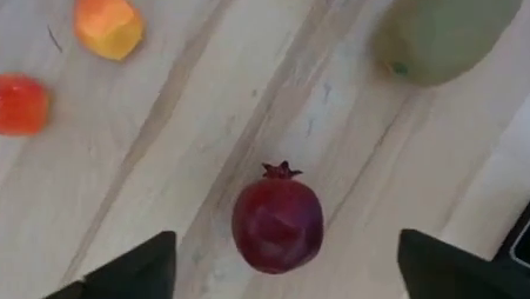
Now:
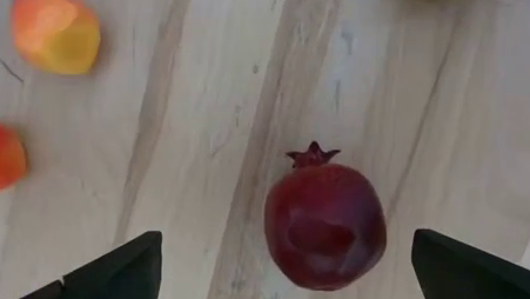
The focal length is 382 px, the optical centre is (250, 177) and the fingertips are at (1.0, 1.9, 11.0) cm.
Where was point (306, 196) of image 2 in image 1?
[271, 199]
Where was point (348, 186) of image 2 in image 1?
[303, 199]
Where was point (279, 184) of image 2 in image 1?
[251, 185]
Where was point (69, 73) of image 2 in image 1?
[107, 57]
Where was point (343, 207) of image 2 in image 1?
[296, 213]
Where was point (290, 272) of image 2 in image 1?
[247, 255]
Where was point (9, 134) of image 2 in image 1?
[42, 92]
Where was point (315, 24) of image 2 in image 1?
[307, 71]
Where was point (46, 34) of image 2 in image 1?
[106, 25]
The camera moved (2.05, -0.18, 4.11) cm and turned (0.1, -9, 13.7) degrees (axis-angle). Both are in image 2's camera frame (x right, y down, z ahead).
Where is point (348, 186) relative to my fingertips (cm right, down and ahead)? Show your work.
Match in image 1: (303, 199)
Lens distortion: small
Corrected for the turn = (303, 199) rotated by (-0.1, 9, -13.7) degrees = (369, 179)
Parallax in x = 369 - 348 = 21 px
Pixels from centre = 369 - 250 = 119 px
Depth = (focal length · move right - pixels from centre · move ahead) / parallax = (382 · 2.05 - 119 · 4.11) / 21 = (783.1 - 489.09) / 21 = 294.01 / 21 = 14.0 cm
Right of the camera = (x - centre x) · depth / focal length = (348 - 250) · 14.0 / 382 = 3.6 cm
Down from the camera = (y - centre y) · depth / focal length = (186 - 177) · 14.0 / 382 = 0.3 cm
Offset = (right, down, depth) - fingertips = (3.6, 0.3, 14.0) - (1.0, 1.9, 11.0) = (2.6, -1.6, 3.0) cm
Between the fingers? no
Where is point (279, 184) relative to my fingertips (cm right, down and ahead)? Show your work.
Match in image 1: (251, 185)
Lens distortion: small
Corrected for the turn = (251, 185) rotated by (-0.1, 9, -13.7) degrees = (313, 178)
Parallax in x = 313 - 279 = 34 px
Pixels from centre = 313 - 250 = 63 px
Depth = (focal length · move right - pixels from centre · move ahead) / parallax = (382 · 2.05 - 63 · 4.11) / 34 = (783.1 - 258.93) / 34 = 524.17 / 34 = 15.4 cm
Right of the camera = (x - centre x) · depth / focal length = (279 - 250) · 15.4 / 382 = 1.2 cm
Down from the camera = (y - centre y) · depth / focal length = (184 - 177) · 15.4 / 382 = 0.3 cm
Offset = (right, down, depth) - fingertips = (1.2, 0.3, 15.4) - (1.0, 1.9, 11.0) = (0.2, -1.6, 4.4) cm
Between the fingers? no
